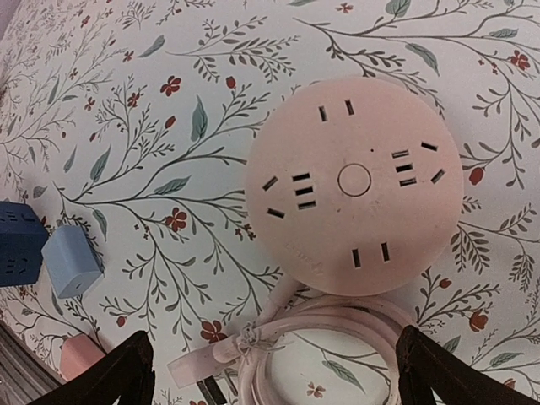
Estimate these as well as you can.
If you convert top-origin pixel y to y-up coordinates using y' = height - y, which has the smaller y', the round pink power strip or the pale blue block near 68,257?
the pale blue block
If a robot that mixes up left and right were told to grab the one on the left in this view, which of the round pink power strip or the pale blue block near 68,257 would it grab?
the round pink power strip
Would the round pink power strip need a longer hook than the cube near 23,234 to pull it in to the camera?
no
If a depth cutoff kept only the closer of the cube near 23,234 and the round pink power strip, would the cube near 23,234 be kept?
no
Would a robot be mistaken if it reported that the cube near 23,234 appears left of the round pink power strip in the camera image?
no
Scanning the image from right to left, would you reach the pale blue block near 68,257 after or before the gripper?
after
